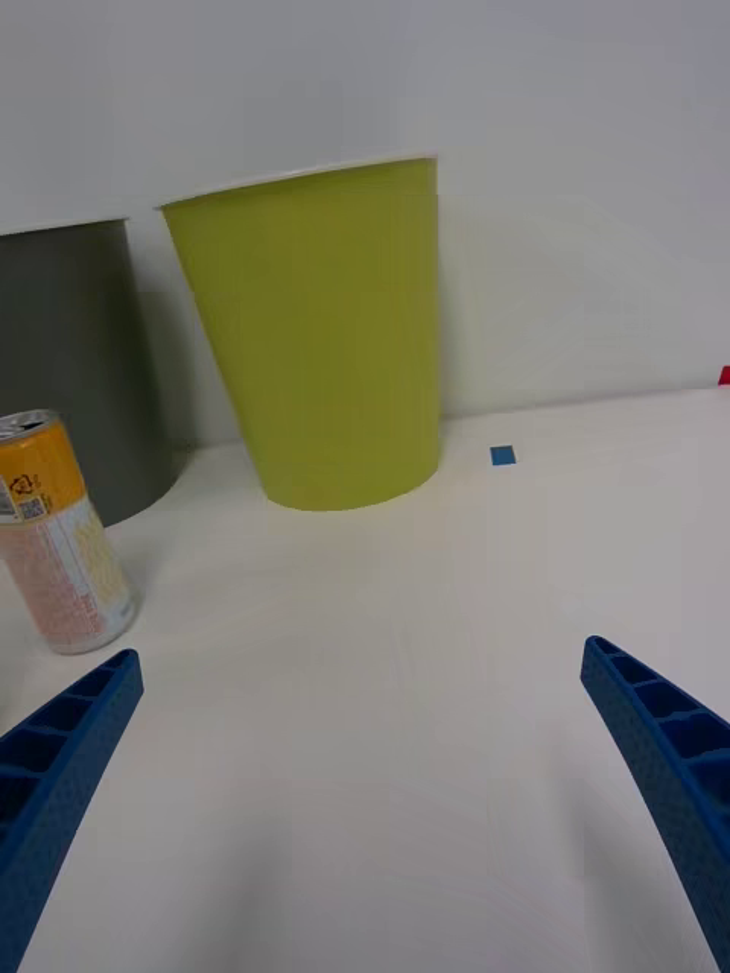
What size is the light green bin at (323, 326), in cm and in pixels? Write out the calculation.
Real span: about 22.6 cm
Edges: (297, 177), (362, 505)
Apparent span = sqrt((362 - 297)^2 + (505 - 177)^2) = 334 px
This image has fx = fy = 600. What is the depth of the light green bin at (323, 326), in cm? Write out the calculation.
Depth = focal length * real span / apparent span = 600 * 22.6 / 334 = 40.6 cm
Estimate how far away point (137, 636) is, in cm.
35.3
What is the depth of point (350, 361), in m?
0.402
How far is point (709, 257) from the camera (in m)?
0.522
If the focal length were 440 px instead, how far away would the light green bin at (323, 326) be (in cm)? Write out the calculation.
Depth = focal length * real span / apparent span = 440 * 22.6 / 334 = 29.8 cm
